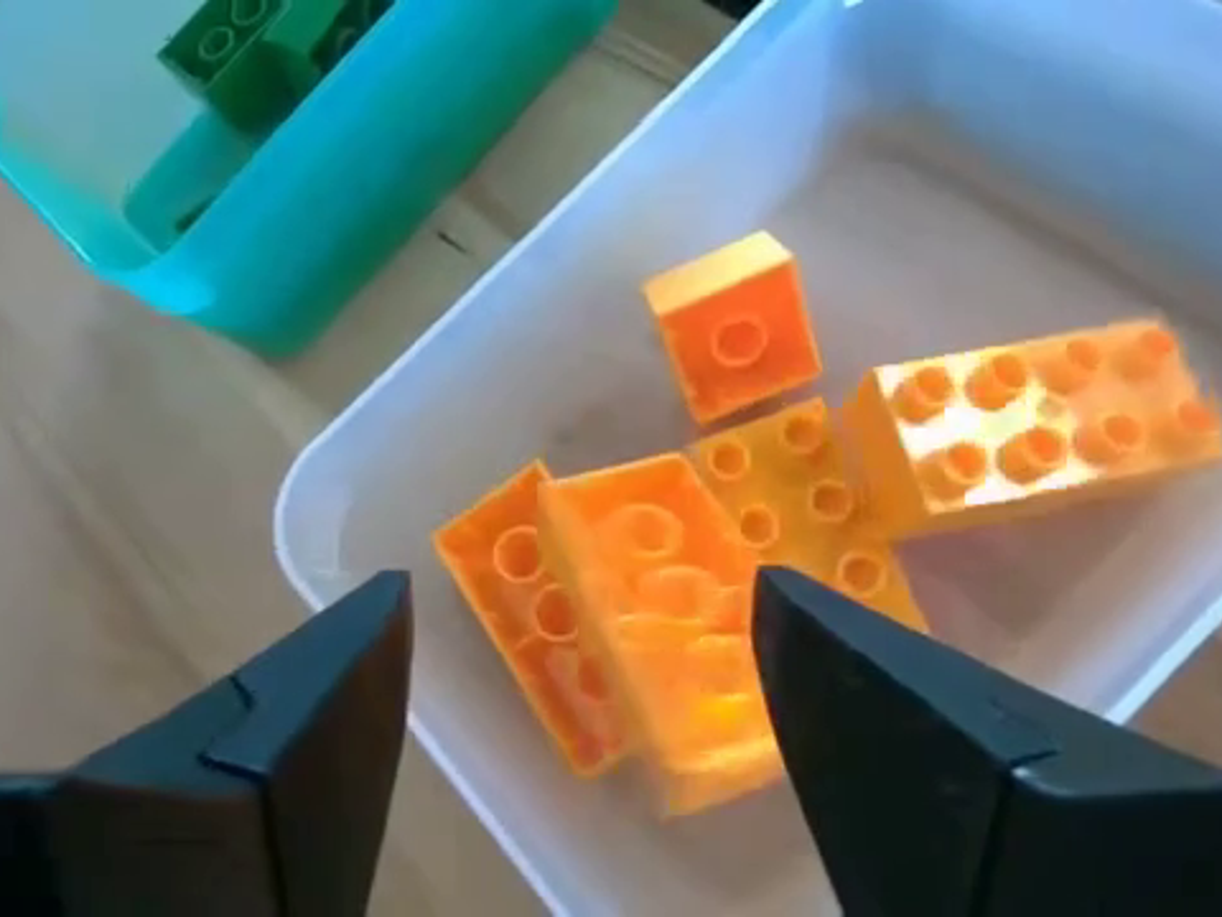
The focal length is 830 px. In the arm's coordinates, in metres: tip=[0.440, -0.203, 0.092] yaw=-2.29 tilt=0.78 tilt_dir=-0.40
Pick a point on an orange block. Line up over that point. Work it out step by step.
Orange block: pixel (726, 301)
Where the gripper would land: (657, 663)
Gap right in the image ≈ 0.020 m
Gap up in the image ≈ 0.079 m
Image right, in the arm's axes = (cos(yaw), sin(yaw)) = (cos(-2.29), sin(-2.29)) = (-0.659, -0.752)
Image up, in the arm's axes = (-sin(yaw), cos(yaw)) = (0.752, -0.659)
Move = gap right * image right + gap up * image up = 0.020 * (-0.659, -0.752) + 0.079 * (0.752, -0.659) = (0.046, -0.067) m
New position = tip + move = (0.440, -0.203) + (0.046, -0.067) = (0.486, -0.270) m
Length of the move = sqrt(0.046^2 + (-0.067)^2) = 0.081 m
Lined up to begin with (within 0.02 m)? 0.081 >= 0.02, so no
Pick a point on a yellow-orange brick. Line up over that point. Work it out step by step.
Yellow-orange brick: pixel (1009, 431)
Where the gripper would land: (657, 663)
Gap right in the image ≈ 0.072 m
Gap up in the image ≈ 0.043 m
Image right, in the arm's axes = (cos(yaw), sin(yaw)) = (cos(-2.29), sin(-2.29)) = (-0.659, -0.752)
Image up, in the arm's axes = (-sin(yaw), cos(yaw)) = (0.752, -0.659)
Move = gap right * image right + gap up * image up = 0.072 * (-0.659, -0.752) + 0.043 * (0.752, -0.659) = (-0.015, -0.082) m
New position = tip + move = (0.440, -0.203) + (-0.015, -0.082) = (0.425, -0.285) m
Length of the move = sqrt((-0.015)^2 + (-0.082)^2) = 0.083 m
Lined up to begin with (within 0.02 m)? 0.083 >= 0.02, so no
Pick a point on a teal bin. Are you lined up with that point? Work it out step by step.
Teal bin: pixel (232, 187)
Where the gripper would land: (657, 663)
Gap right in the image ≈ -0.086 m
Gap up in the image ≈ 0.106 m
Image right, in the arm's axes = (cos(yaw), sin(yaw)) = (cos(-2.29), sin(-2.29)) = (-0.659, -0.752)
Image up, in the arm's axes = (-sin(yaw), cos(yaw)) = (0.752, -0.659)
Move = gap right * image right + gap up * image up = -0.086 * (-0.659, -0.752) + 0.106 * (0.752, -0.659) = (0.136, -0.005) m
New position = tip + move = (0.440, -0.203) + (0.136, -0.005) = (0.576, -0.208) m
Length of the move = sqrt(0.136^2 + (-0.005)^2) = 0.136 m
Lined up (within 0.02 m)? 0.136 >= 0.02, so no
